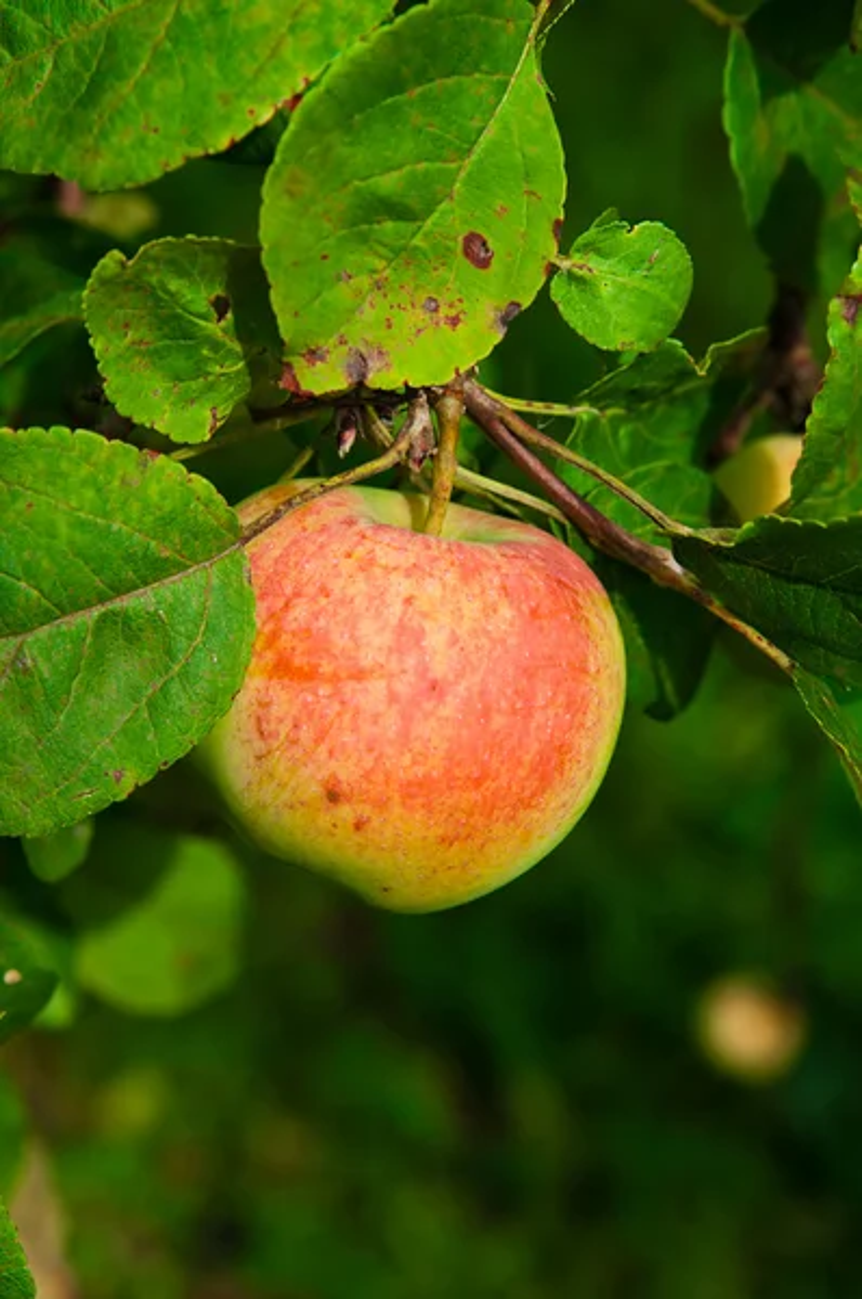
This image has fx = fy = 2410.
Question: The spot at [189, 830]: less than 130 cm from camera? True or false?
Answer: True.

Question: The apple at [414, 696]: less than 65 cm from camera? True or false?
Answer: True.

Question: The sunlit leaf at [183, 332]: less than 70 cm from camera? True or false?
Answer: True.

